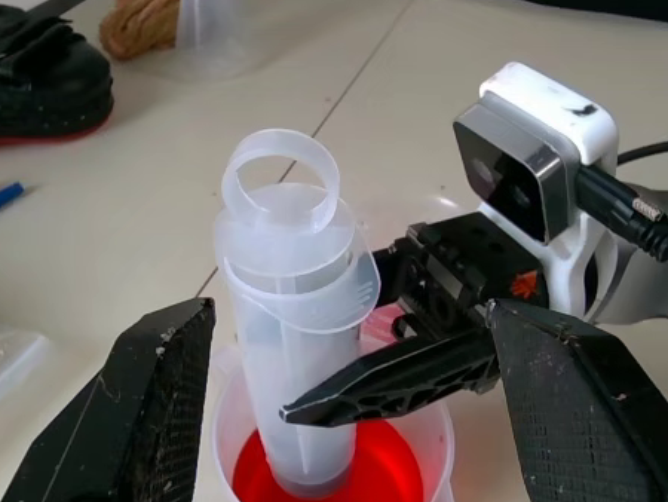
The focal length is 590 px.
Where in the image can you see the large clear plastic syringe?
(287, 321)

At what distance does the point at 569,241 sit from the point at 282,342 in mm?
106

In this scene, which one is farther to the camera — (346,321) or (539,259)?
(539,259)

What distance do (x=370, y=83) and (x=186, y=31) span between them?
0.634 ft

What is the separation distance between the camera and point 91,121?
0.52m

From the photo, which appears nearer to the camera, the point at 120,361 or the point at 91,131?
the point at 120,361

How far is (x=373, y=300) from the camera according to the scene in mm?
171

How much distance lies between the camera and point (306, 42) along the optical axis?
0.68m

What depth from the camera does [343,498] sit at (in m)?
0.27

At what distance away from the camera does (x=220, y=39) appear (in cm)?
59.4

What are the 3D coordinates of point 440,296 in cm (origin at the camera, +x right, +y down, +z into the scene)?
(3.8, 1.6, 21.3)

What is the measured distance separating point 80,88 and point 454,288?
43.0 centimetres

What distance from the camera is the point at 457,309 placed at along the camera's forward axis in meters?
0.21

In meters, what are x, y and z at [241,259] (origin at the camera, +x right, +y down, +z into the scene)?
(-0.024, 0.002, 0.152)

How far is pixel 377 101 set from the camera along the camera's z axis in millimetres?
590

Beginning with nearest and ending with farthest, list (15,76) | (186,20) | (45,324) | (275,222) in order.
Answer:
(275,222) < (45,324) < (15,76) < (186,20)

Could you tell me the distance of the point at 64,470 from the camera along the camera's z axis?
0.06 metres

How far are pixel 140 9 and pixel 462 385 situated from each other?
0.57m
